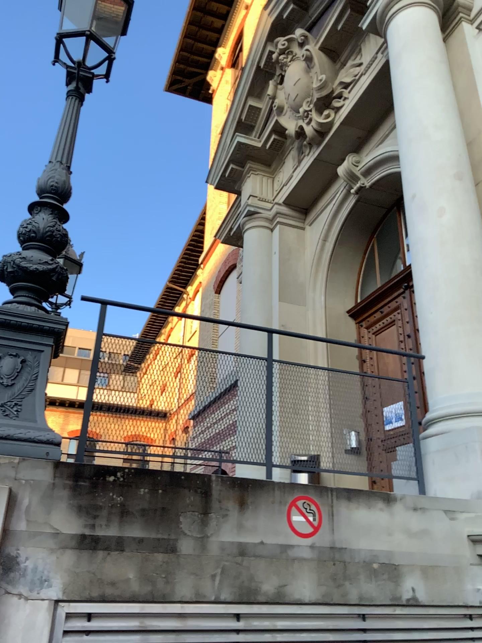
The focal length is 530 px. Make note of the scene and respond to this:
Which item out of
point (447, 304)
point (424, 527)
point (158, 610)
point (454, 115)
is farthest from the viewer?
point (454, 115)

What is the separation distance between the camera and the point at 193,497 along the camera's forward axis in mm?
2500

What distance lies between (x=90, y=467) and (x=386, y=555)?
156 cm

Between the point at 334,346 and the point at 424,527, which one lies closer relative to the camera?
the point at 424,527

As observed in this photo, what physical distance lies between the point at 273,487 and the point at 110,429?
37.2 inches

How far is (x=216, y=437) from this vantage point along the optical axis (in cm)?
312

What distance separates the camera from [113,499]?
2.37 meters

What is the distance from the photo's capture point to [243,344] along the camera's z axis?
337 cm

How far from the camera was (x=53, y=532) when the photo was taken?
2230mm

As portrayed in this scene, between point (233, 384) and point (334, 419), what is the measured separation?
0.70 m

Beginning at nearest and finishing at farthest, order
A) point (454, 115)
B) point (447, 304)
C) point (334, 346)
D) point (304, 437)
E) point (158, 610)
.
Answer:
point (158, 610)
point (304, 437)
point (334, 346)
point (447, 304)
point (454, 115)

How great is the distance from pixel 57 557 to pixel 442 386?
110 inches

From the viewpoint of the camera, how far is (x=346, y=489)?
2.88 metres

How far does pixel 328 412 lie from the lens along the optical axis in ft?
11.2

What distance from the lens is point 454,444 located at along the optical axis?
11.5ft

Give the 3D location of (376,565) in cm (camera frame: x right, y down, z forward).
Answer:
(69, 127, 268)

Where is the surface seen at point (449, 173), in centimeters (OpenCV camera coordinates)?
(173, -117, 439)

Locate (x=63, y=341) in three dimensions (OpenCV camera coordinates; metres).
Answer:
(-0.94, 0.14, 2.82)

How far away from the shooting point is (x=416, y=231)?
4445 millimetres

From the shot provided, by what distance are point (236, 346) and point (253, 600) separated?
1442 millimetres

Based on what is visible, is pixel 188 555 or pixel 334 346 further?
pixel 334 346

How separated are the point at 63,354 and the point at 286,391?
4.50 feet
